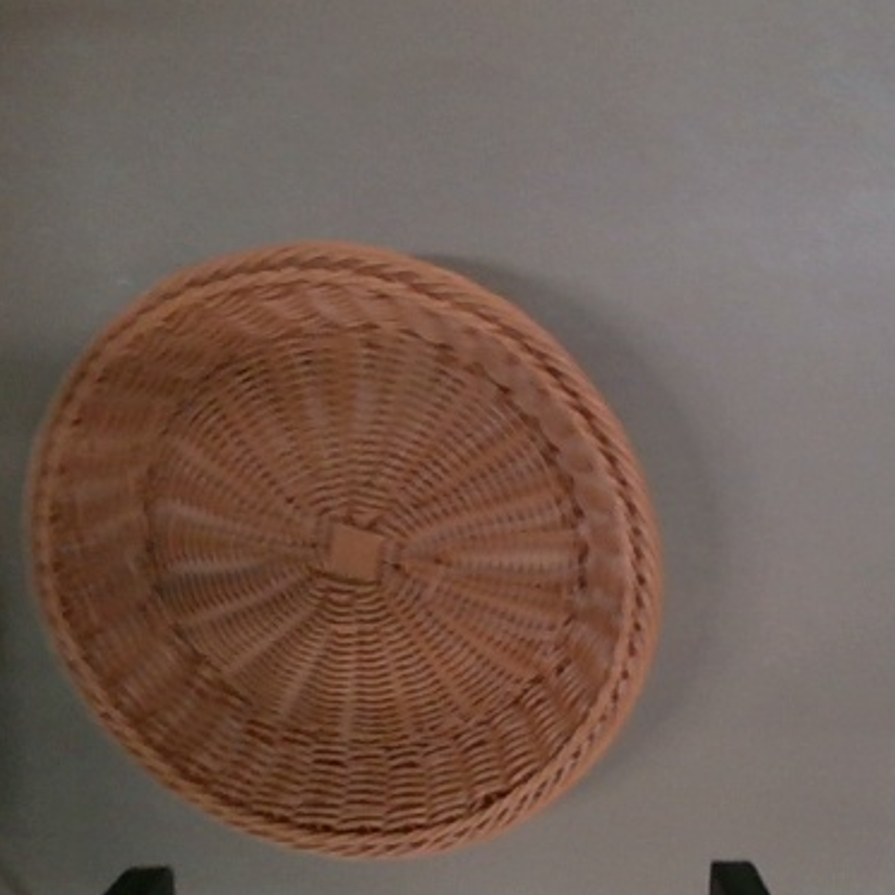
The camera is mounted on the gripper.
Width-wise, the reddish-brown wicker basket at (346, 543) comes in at twenty-nine centimetres.
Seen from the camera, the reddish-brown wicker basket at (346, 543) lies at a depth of forty-six centimetres.
